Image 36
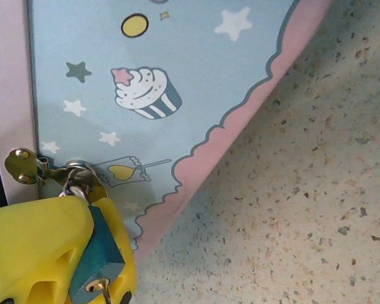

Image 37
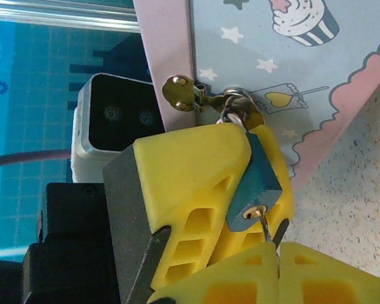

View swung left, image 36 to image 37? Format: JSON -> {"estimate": "yes"}
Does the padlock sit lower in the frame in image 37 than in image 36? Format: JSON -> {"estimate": "no"}
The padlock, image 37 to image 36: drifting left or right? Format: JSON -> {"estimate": "left"}
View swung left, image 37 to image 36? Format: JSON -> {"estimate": "no"}
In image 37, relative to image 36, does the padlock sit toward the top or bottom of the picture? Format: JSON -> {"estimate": "top"}
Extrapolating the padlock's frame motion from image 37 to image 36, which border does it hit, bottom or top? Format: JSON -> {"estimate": "bottom"}
